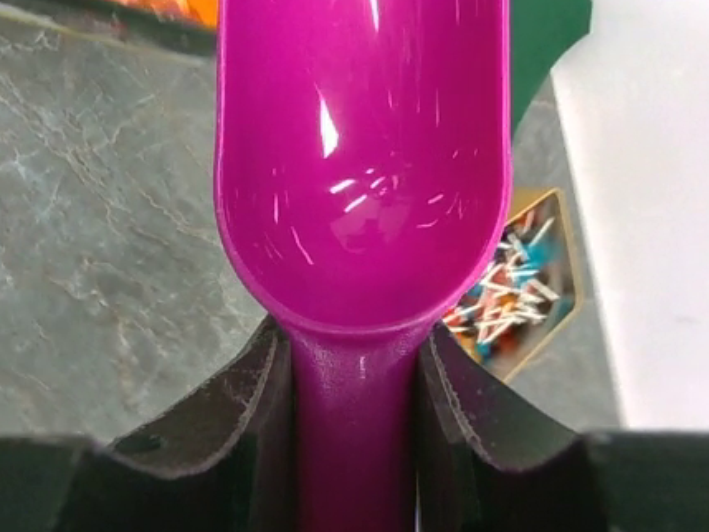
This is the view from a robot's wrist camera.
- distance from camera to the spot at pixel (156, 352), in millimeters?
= 362
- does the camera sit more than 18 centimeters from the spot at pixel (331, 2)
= No
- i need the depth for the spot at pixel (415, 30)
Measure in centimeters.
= 10.6
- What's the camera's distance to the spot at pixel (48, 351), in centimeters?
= 32.4
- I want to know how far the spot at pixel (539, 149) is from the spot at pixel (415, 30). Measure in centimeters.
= 51.4
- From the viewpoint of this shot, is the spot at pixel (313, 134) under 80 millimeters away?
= No
